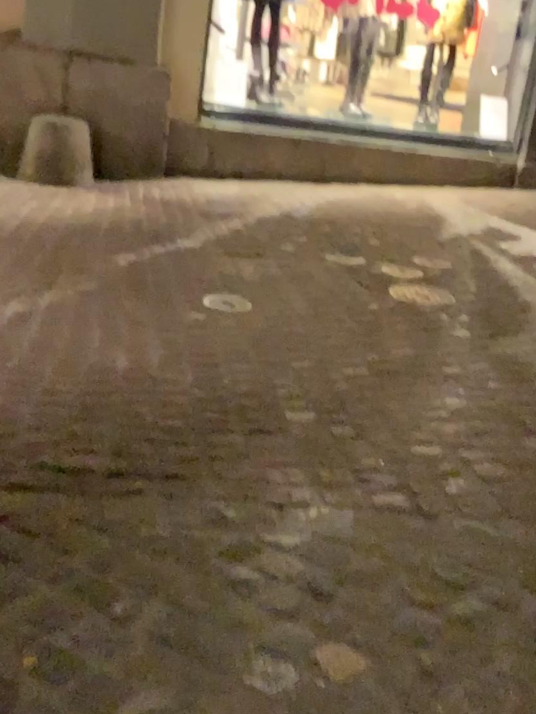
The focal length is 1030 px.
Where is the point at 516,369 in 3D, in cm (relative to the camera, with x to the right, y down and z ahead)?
(88, 5, 361)

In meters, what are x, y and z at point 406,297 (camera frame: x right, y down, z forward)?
(0.60, -0.26, 4.46)

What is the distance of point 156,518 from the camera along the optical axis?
2.29 metres

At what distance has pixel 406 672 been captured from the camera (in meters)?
1.85

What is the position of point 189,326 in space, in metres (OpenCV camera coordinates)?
(-0.29, -0.11, 3.78)

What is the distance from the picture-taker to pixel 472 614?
2033 millimetres

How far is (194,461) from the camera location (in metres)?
2.61

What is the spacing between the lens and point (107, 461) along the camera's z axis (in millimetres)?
2557

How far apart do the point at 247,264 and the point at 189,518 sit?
8.71 feet

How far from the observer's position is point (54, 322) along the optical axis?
146 inches

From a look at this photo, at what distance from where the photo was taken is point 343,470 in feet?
8.66

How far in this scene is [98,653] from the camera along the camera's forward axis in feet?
5.99

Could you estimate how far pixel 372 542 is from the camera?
228 centimetres
